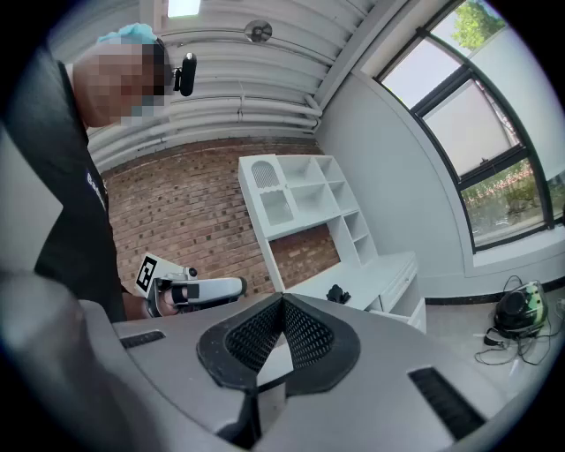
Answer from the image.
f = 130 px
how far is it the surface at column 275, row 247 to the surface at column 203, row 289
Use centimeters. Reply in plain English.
The Euclidean distance from the surface at column 275, row 247 to the surface at column 203, row 289 measures 98.8 centimeters.

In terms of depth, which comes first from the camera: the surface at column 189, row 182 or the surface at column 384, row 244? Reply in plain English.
The surface at column 189, row 182 and the surface at column 384, row 244 differ in depth, and the closer of them is the surface at column 189, row 182.

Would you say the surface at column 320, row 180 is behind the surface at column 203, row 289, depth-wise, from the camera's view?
yep

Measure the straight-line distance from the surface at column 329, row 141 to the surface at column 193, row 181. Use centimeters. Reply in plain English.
Going straight from the surface at column 329, row 141 to the surface at column 193, row 181 covers 171.0 centimeters.

